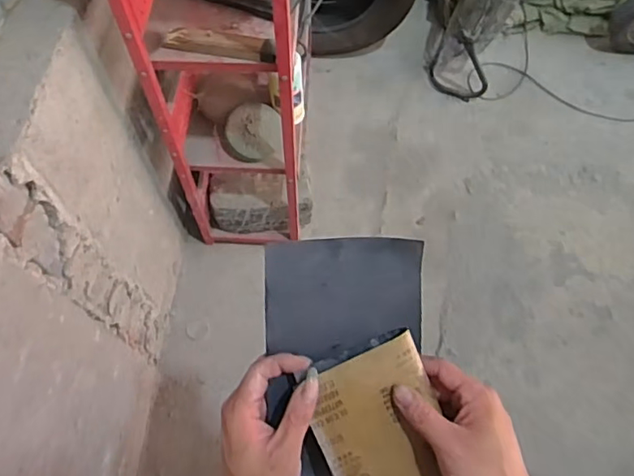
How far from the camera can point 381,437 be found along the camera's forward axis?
47.3 centimetres

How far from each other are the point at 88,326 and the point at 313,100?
1.168 meters

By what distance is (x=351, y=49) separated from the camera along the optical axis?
6.302ft

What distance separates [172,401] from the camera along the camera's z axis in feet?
4.689

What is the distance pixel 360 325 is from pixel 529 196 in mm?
1420

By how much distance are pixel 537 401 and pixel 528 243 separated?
45.2cm

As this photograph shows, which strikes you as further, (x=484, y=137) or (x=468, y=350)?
(x=484, y=137)

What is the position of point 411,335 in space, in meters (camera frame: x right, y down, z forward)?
(0.082, 0.083, 0.492)

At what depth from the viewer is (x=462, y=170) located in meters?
1.788

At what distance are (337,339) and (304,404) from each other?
0.063 metres

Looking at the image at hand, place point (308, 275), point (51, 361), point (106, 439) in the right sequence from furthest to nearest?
point (106, 439) → point (51, 361) → point (308, 275)

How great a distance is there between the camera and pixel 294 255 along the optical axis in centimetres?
46.9

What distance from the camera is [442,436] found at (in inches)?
17.33

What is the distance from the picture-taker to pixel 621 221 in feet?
5.586

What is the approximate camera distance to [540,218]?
5.612 ft

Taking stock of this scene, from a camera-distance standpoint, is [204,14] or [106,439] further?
[106,439]

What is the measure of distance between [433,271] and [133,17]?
109.6 centimetres

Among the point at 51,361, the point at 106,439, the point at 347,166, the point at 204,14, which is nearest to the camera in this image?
the point at 51,361

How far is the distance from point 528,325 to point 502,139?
629mm

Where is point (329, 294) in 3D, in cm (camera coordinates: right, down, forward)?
(1.0, 4.8, 48.1)

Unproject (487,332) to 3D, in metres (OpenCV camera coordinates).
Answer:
(0.464, 0.254, 1.559)

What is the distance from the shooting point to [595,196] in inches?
68.31

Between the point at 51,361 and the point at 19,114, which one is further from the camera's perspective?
the point at 51,361
